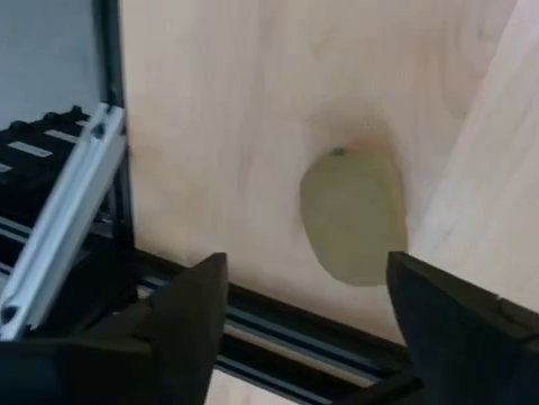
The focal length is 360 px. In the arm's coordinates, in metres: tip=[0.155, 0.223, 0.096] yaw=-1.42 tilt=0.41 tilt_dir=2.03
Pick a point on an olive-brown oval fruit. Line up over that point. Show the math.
Olive-brown oval fruit: pixel (353, 214)
Going straight down, the gripper lands at: (348, 186)
Offset right in the image ≈ 0.004 m
Offset up in the image ≈ -0.012 m
Image right, in the arm's axes = (cos(yaw), sin(yaw)) = (cos(-1.42), sin(-1.42)) = (0.150, -0.989)
Image up, in the arm's axes = (-sin(yaw), cos(yaw)) = (0.989, 0.150)
Move = offset right * image right + offset up * image up = 0.004 * (0.150, -0.989) + (-0.012) * (0.989, 0.150) = (-0.011, -0.006) m
Goal = tip + move = (0.155, 0.223) + (-0.011, -0.006) = (0.144, 0.217) m
Length of the move = sqrt((-0.011)^2 + (-0.006)^2) = 0.013 m
Lined up before moving (within 0.02 m)? 0.013 < 0.02, so yes
